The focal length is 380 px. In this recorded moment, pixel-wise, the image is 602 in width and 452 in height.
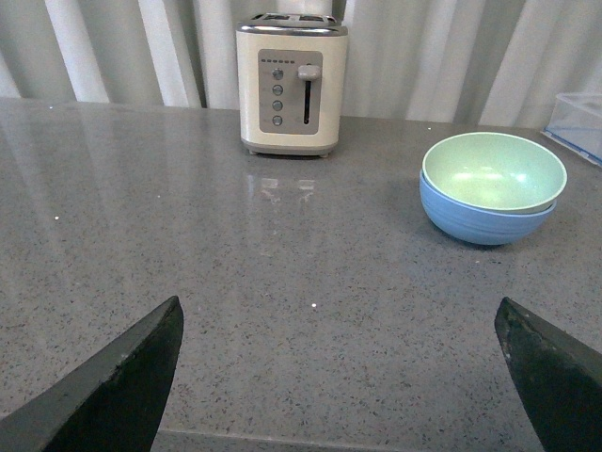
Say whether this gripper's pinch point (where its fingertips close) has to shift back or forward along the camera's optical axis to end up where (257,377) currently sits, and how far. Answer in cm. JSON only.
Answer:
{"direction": "forward", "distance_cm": 14.9}

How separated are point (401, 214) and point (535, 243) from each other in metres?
0.145

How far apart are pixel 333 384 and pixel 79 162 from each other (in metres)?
0.505

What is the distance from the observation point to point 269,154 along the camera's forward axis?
1.953 feet

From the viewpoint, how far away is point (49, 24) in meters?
0.752

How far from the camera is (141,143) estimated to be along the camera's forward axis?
627 mm

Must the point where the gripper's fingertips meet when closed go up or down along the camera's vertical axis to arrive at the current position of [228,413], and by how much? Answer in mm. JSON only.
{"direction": "down", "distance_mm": 90}

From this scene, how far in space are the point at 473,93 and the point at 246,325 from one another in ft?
2.357

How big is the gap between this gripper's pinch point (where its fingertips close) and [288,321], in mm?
200

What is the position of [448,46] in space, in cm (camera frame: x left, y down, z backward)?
(-27.5, -34.4, -69.4)

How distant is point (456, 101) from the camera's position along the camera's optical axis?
29.92 inches

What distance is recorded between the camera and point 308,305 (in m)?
0.310

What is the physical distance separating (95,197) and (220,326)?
0.922 ft

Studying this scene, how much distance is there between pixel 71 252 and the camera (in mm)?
362

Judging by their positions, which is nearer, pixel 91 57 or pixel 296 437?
pixel 296 437

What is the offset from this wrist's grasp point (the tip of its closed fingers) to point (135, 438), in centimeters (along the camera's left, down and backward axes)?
(4.3, 2.2, 2.4)

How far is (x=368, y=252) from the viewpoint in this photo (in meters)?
0.378

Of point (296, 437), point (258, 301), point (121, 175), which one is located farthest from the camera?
point (121, 175)

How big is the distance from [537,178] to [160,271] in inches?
15.43

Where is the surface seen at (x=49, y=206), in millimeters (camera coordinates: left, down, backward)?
(295, -29, -437)

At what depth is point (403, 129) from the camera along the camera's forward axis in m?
0.746

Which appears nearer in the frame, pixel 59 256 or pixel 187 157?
pixel 59 256

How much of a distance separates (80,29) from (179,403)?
0.793 metres

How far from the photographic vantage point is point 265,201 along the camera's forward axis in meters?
0.465

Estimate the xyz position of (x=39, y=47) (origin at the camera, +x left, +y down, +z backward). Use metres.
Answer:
(0.548, -0.385, -0.779)

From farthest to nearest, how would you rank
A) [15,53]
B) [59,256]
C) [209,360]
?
[15,53], [59,256], [209,360]

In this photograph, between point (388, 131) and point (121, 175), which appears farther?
point (388, 131)
